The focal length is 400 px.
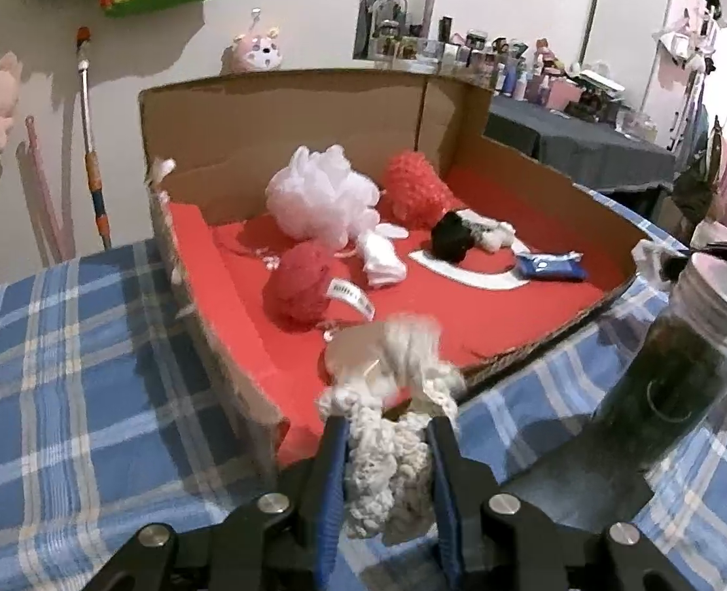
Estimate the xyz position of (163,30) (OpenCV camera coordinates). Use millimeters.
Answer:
(-542, -718, 804)

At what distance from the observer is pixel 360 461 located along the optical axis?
0.334ft

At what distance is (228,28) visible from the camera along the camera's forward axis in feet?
2.959

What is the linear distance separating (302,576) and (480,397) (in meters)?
0.163

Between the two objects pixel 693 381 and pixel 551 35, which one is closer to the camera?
pixel 693 381

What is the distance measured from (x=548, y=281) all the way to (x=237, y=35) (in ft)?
3.539

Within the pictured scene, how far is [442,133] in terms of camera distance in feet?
1.439

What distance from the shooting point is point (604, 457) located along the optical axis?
12.4 cm

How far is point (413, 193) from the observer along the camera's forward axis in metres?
0.372

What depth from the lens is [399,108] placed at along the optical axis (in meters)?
0.389

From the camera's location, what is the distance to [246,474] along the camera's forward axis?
0.173 m

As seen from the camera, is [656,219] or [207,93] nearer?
[207,93]

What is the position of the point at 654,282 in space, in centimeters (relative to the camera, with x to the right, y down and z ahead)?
(22.4, -1.5, 25.2)

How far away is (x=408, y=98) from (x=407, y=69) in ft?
3.211

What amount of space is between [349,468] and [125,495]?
0.133 metres

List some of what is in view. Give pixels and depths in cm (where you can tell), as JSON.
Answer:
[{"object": "glass jar", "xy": [687, 370]}, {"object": "cardboard box", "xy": [281, 114], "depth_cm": 32.6}]

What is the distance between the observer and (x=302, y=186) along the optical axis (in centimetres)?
29.5
